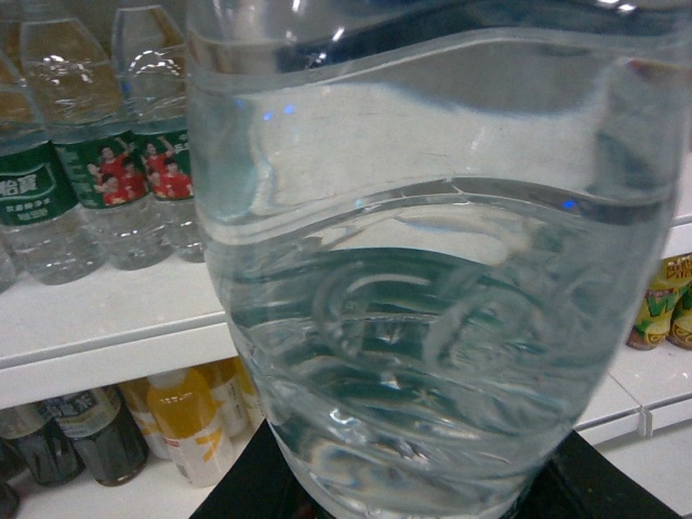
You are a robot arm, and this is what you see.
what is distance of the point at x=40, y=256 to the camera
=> Its depth is about 0.370 m.
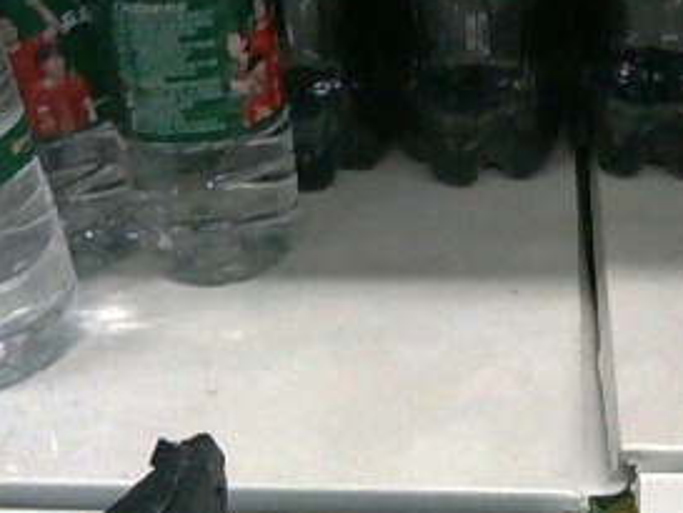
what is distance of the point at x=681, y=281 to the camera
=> Its depth is about 0.365 m.
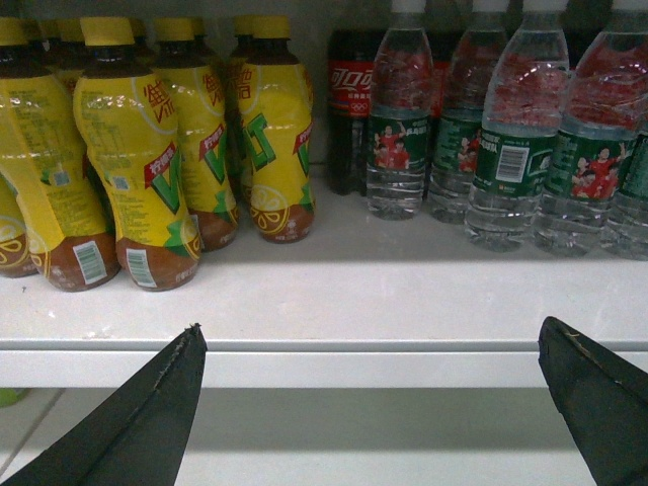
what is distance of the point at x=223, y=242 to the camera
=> Its depth is about 0.411 m.
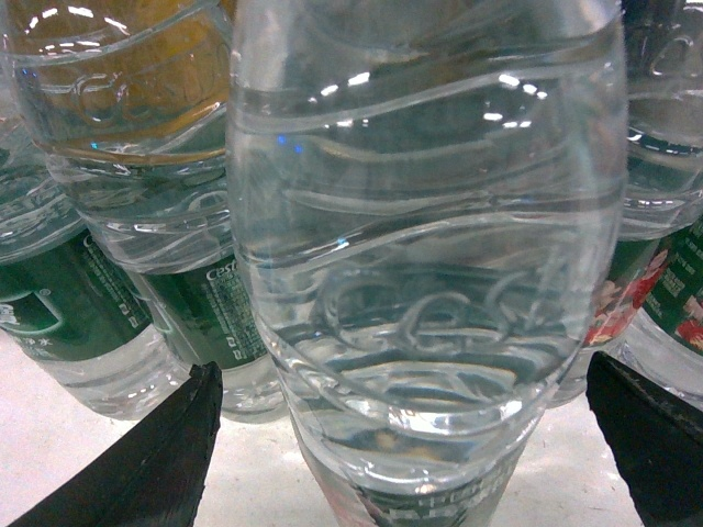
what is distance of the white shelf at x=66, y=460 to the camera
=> Its depth is about 0.214 m.
